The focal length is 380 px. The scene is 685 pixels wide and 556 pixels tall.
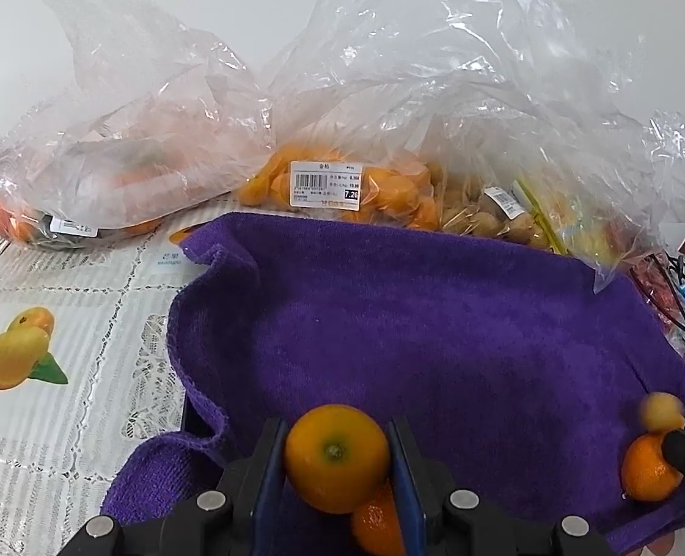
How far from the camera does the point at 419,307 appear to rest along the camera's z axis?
0.23 metres

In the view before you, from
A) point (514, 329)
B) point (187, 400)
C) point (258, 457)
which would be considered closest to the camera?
point (258, 457)

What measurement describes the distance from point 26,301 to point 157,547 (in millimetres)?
223

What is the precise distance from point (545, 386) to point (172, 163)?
0.846 ft

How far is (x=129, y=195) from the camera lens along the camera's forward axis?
20.2cm

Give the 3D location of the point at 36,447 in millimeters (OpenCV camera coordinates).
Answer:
(-150, 75, 123)

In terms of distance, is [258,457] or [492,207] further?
[492,207]

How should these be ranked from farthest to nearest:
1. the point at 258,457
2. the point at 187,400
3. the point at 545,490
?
the point at 545,490 → the point at 187,400 → the point at 258,457

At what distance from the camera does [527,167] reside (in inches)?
10.45

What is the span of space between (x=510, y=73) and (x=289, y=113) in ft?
0.36

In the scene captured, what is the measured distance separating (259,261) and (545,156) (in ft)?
0.70

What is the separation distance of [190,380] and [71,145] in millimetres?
178

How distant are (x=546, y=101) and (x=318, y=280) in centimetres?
16.2

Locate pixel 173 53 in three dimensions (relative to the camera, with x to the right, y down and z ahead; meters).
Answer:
(-0.082, -0.116, 0.150)

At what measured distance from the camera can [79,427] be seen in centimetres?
13.8

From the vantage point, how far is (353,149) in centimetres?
27.0

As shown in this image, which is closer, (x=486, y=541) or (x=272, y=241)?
(x=486, y=541)

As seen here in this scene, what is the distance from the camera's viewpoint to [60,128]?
0.17 meters

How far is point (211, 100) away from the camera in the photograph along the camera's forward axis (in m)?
0.17

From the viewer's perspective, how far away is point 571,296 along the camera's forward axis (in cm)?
26.3

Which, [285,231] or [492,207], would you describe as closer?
[285,231]

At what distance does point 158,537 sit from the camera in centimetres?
5.9

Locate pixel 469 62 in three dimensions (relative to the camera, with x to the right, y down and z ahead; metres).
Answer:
(0.048, -0.084, 0.121)
